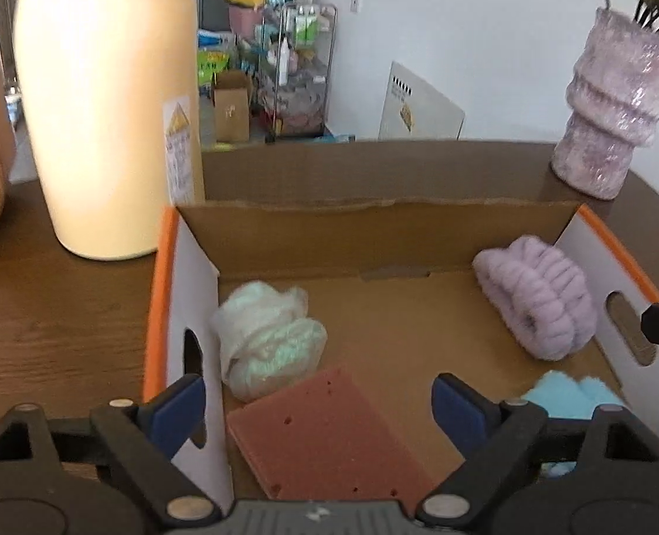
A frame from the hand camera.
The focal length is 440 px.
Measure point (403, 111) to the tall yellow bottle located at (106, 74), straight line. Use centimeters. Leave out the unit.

123.1

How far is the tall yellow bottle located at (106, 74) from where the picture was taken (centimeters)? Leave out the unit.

23.0

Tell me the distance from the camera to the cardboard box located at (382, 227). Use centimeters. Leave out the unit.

30.7

